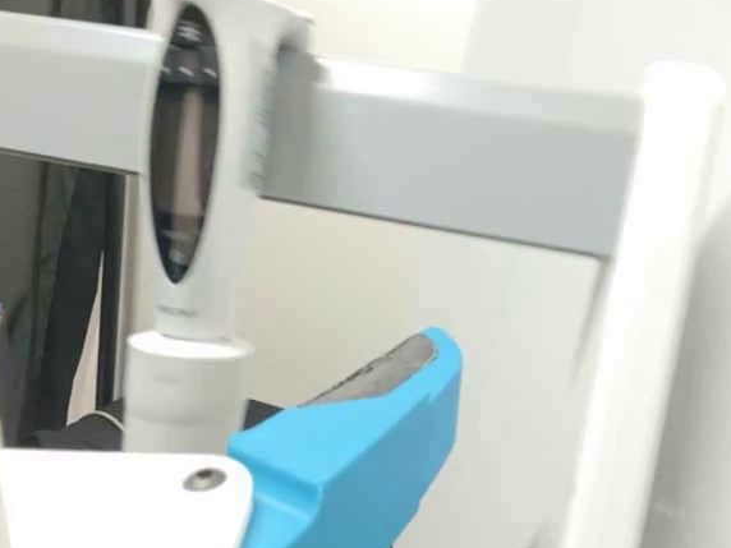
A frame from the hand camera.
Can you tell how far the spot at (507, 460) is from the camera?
Roughly 29.6 cm from the viewpoint.
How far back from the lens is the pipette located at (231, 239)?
16.7 cm, roughly.
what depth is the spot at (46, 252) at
The spot at (46, 252) sits about 102.9 cm away.
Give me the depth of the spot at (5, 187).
About 93.6 cm.
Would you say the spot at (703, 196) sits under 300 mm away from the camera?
Yes.
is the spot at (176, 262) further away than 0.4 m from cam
No.
